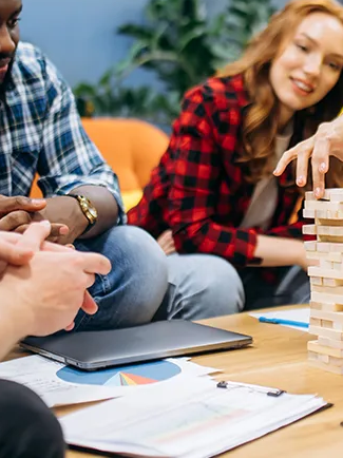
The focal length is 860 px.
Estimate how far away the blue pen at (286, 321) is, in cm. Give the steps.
Opposite edges: (258, 318), (309, 325)
Real span across the view ≈ 10.6 cm
Span in the image = √((309 - 258)² + (325 - 318)²) = 51 px
Depth = focal length × real span / span in the image = 860 × 10.6 / 51 = 178.7 cm
